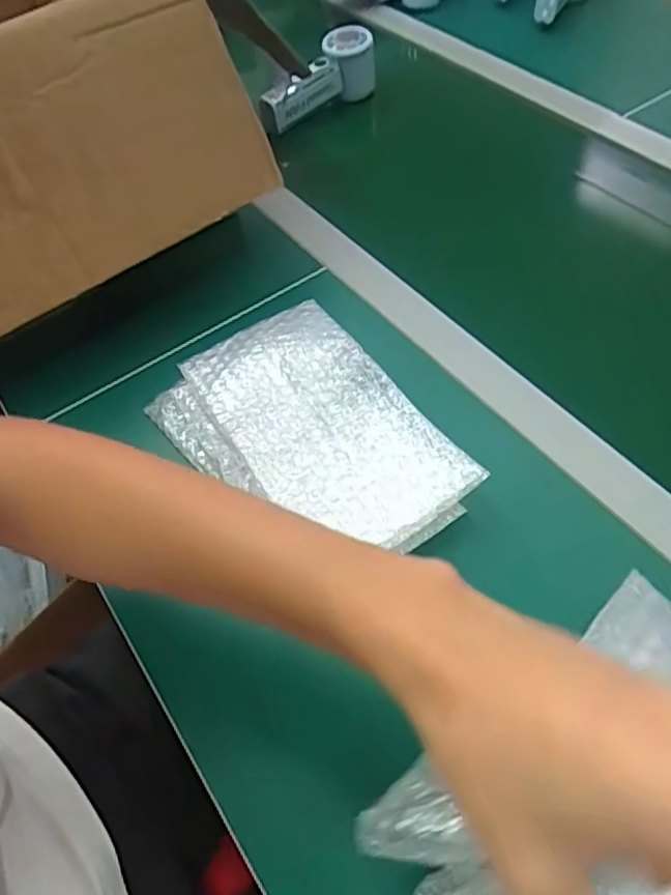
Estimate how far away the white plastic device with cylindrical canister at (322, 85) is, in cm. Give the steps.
Opposite edges: (259, 101), (374, 53)
Actual span: about 14.1 cm
Span in the image = sqrt((374 - 259)^2 + (101 - 53)^2) = 125 px
Focal length: about 620 px
Distance from the camera = focal length * actual span / span in the image = 620 * 14.1 / 125 = 69.9 cm
